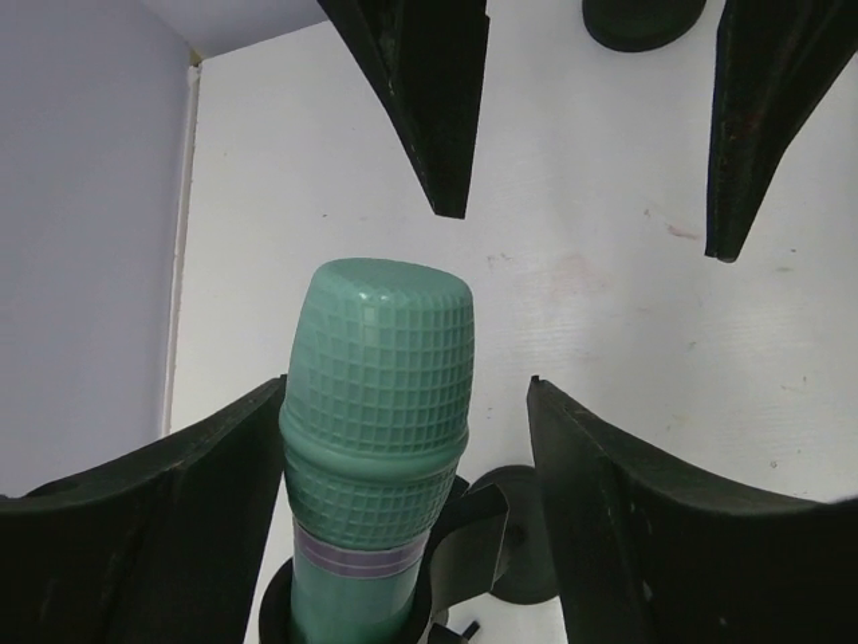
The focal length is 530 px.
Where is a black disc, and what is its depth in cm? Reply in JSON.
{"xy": [528, 582], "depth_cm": 42.9}
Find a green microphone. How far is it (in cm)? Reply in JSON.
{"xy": [373, 415], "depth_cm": 10.6}
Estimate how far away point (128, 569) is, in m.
0.07
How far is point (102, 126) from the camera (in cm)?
57.6
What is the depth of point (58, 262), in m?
0.51
